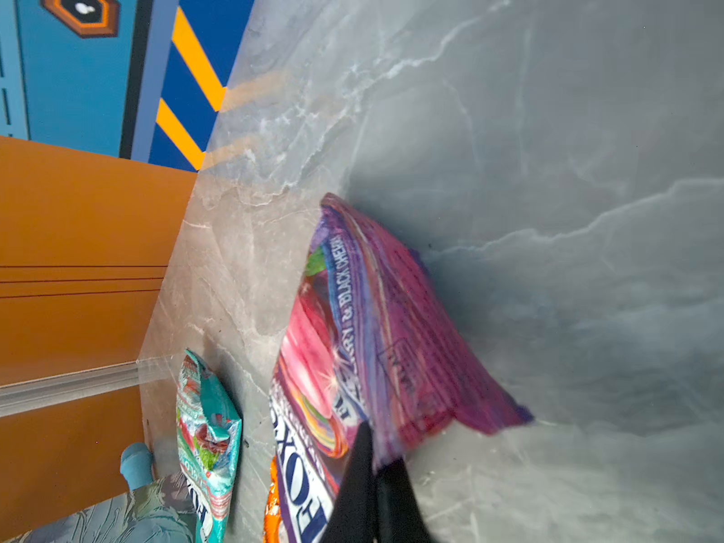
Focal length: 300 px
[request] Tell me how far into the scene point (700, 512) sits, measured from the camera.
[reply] 7.6 cm
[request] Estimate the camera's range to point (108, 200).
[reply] 38.0 cm
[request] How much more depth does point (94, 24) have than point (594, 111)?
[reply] 15.5 cm
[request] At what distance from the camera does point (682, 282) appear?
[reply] 7.7 cm
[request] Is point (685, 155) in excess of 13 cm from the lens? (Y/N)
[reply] N
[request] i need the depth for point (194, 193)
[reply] 40.2 cm
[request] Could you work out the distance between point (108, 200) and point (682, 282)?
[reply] 50.1 cm
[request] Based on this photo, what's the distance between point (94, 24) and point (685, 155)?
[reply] 37.5 cm
